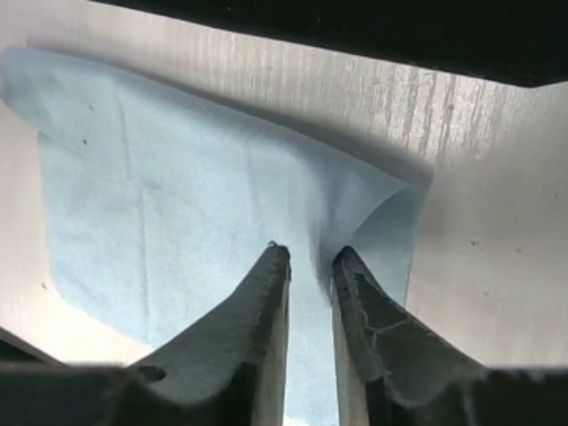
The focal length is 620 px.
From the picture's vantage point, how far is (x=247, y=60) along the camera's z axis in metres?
0.159

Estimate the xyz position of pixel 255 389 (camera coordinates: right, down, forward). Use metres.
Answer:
(-0.003, 0.020, 0.070)

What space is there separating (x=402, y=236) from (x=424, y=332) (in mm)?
59

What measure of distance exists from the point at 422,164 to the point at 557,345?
0.051 m

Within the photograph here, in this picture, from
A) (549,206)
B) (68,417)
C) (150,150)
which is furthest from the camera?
(150,150)

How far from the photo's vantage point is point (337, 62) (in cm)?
14.6

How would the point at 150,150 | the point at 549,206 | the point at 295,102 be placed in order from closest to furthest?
the point at 549,206 < the point at 295,102 < the point at 150,150

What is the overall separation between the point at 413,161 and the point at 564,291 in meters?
0.044

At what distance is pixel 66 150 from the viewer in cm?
20.9

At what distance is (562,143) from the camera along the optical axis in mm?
123

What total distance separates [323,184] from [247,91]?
0.035 metres

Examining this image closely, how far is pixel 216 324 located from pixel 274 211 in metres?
0.069

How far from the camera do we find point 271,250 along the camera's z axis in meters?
0.140

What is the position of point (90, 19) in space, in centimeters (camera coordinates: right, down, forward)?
(-5.8, -5.8, 18.5)

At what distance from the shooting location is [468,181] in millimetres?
137

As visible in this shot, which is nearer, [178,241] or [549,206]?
[549,206]

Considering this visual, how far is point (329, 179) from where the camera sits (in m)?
0.148

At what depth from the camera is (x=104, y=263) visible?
21.7 cm

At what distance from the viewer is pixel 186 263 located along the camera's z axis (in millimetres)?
194

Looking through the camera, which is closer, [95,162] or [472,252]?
[472,252]

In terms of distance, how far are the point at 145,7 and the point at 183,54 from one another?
0.157ft

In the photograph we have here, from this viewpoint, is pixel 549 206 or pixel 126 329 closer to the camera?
pixel 549 206

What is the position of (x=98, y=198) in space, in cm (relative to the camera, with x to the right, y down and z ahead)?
(-6.2, -0.5, 20.9)
